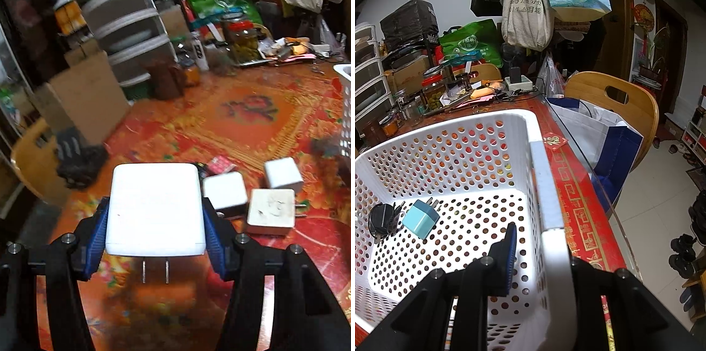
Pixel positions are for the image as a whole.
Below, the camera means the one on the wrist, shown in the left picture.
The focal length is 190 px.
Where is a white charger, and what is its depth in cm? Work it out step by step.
Location: (156, 209)
Endpoints: (108, 210), (203, 210)
Size in pixels = 203 − 108 = 95 px
Real size ≈ 5.2 cm
Distance from the camera = focal length × real size / size in pixels = 190 × 5.2 / 95 = 10.4 cm
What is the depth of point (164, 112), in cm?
50.3
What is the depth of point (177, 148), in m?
0.361
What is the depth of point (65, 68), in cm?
115.3
